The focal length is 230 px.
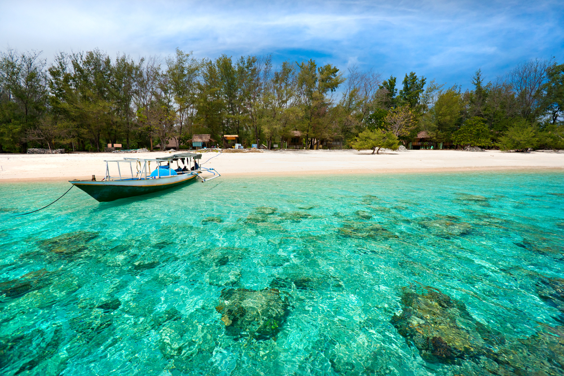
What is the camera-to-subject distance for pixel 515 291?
3.91m

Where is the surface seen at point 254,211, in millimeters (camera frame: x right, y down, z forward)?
(-976, 845, 8328)

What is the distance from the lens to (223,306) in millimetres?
3602

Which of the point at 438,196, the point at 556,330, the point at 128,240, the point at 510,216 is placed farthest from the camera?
the point at 438,196

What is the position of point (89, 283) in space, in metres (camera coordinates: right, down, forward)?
(-3.42, 1.71, 4.15)

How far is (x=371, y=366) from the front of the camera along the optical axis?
8.70ft

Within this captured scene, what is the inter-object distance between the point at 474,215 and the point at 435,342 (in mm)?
6834

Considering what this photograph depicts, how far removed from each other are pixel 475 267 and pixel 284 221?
465cm

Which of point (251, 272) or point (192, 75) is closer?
point (251, 272)

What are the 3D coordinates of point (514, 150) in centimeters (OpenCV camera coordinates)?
(3229, -526, 3247)

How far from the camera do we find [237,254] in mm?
5266

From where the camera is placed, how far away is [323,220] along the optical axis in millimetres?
7422

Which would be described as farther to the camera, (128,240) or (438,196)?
(438,196)

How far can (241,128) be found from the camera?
46.9m

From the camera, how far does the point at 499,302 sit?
3643 mm

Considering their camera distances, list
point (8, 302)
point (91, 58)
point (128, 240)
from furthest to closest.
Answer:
point (91, 58) > point (128, 240) > point (8, 302)

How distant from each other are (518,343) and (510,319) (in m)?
0.52

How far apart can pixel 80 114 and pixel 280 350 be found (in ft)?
142

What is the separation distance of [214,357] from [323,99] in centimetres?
3765

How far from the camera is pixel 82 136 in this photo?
114ft

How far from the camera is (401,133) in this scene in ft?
123

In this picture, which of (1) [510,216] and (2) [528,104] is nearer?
(1) [510,216]

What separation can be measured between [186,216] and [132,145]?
40.9 metres
